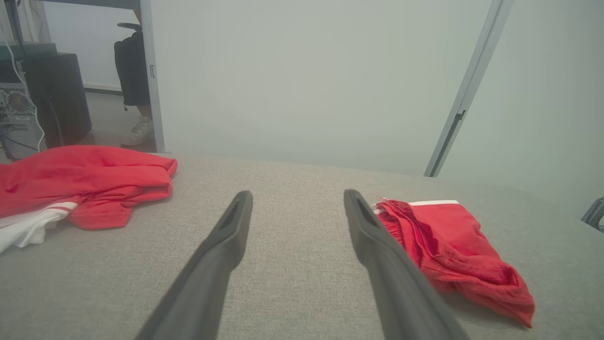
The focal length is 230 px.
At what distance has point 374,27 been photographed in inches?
25.51

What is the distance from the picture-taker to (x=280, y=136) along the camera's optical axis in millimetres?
779

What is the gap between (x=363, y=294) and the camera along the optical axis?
0.745 feet

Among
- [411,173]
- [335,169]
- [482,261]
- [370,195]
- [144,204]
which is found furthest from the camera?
[411,173]

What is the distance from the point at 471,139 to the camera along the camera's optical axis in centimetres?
83.0

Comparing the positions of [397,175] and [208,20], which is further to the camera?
[208,20]

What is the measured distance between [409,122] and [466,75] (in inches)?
8.76

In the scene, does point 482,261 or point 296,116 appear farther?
point 296,116

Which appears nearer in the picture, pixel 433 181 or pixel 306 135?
pixel 433 181

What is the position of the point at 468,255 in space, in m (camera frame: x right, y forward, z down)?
(0.162, 0.221, 0.074)

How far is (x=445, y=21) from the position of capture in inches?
25.53

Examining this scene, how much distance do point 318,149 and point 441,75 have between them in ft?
1.490

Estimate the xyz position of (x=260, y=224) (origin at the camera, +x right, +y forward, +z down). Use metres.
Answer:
(-0.052, 0.294, 0.056)

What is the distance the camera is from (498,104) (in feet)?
2.528

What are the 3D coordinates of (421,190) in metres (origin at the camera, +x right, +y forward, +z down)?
(0.240, 0.461, 0.021)

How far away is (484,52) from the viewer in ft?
2.272

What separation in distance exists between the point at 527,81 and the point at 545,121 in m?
0.193

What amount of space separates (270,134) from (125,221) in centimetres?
55.7

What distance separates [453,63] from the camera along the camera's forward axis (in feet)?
2.315

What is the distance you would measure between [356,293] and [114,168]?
0.322 metres

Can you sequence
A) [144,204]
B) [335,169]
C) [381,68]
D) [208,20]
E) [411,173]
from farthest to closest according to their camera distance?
[411,173] > [381,68] > [208,20] > [335,169] > [144,204]

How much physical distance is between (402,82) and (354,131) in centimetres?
20.8

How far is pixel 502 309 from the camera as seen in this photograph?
21.3 centimetres
